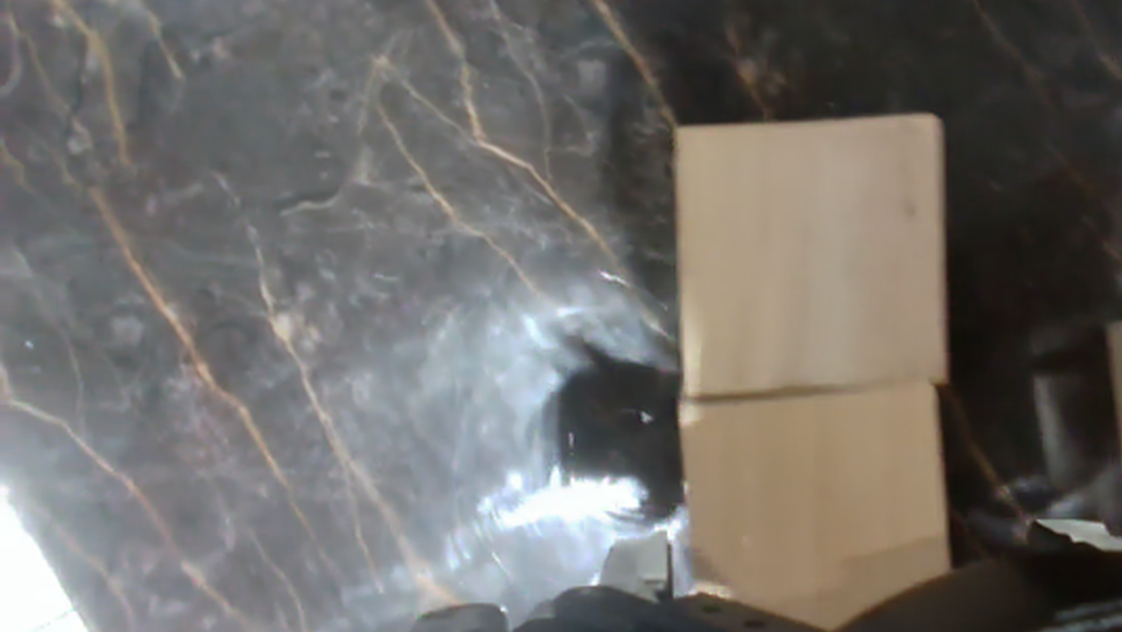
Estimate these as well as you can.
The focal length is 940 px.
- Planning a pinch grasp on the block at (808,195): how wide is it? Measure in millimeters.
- About 59 millimeters across.
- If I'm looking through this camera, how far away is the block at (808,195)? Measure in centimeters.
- It's roughly 20.8 centimeters from the lens.
